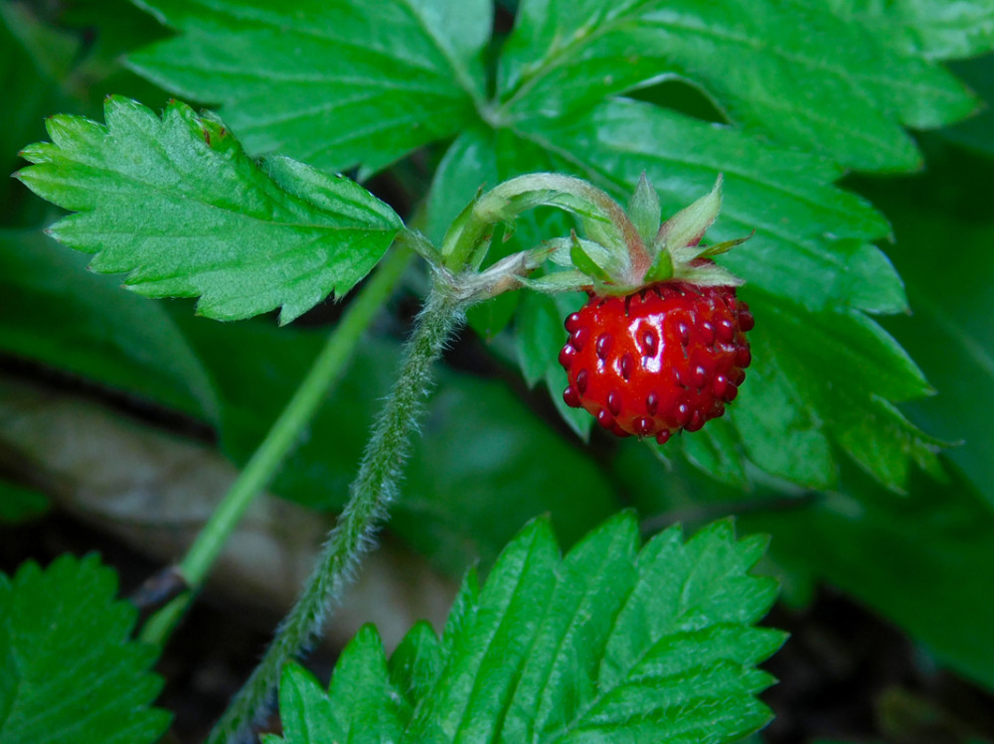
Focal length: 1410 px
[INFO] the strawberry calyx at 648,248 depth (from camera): 84mm
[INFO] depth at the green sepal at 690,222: 84mm
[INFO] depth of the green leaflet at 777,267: 104mm
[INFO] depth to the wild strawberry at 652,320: 82mm
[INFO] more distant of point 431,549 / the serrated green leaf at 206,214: point 431,549
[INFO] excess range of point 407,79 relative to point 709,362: 31mm
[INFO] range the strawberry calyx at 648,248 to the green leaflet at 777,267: 23mm
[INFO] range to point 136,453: 139mm
